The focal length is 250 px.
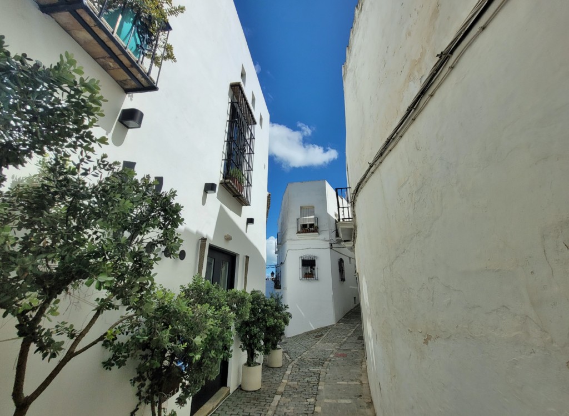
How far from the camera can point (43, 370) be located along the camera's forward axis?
1896 mm

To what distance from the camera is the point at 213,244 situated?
14.9 feet

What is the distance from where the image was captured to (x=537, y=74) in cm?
106

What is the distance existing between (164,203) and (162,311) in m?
1.00

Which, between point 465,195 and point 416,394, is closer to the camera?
point 465,195

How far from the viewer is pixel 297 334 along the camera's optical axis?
11.7m

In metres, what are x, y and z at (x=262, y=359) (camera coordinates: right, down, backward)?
(-0.54, 3.72, -6.18)

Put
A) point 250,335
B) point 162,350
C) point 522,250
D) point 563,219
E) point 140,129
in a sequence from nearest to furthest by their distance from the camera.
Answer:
point 563,219 → point 522,250 → point 162,350 → point 140,129 → point 250,335

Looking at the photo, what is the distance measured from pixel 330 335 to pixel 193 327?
926 cm

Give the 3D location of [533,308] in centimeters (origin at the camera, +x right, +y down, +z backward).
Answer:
(105, 42, -106)

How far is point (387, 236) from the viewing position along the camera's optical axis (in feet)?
9.57

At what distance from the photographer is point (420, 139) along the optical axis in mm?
2061

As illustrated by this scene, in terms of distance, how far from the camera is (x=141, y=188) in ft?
5.83

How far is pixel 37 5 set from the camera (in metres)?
1.97

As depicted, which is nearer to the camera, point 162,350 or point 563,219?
point 563,219

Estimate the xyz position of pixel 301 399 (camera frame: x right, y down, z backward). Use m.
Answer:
(0.32, 3.56, -4.67)

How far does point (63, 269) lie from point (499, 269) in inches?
86.2

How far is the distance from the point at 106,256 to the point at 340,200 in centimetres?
1508

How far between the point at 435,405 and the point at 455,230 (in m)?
1.30

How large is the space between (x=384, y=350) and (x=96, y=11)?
4.59 meters

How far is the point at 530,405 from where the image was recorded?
1063 millimetres

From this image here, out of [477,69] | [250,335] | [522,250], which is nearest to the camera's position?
[522,250]

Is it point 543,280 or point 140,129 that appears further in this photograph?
point 140,129
